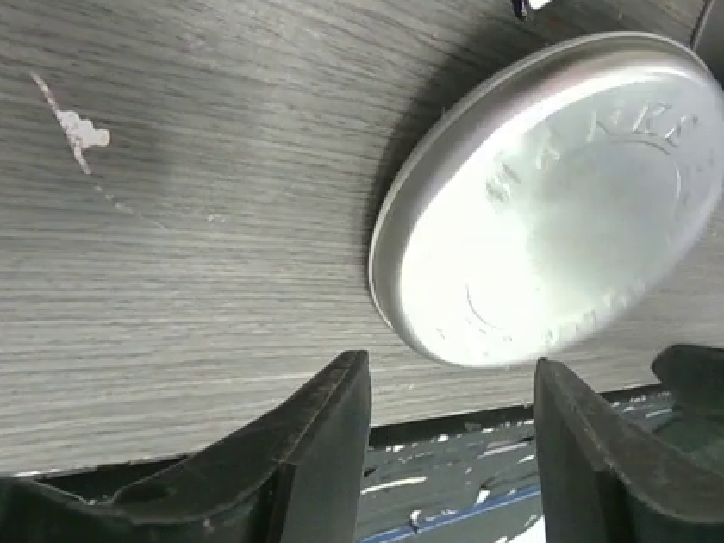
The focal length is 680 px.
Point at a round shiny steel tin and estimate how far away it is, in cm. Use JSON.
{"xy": [564, 187], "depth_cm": 20.5}
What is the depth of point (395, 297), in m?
0.210
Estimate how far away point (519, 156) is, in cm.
18.7
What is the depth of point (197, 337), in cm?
18.9
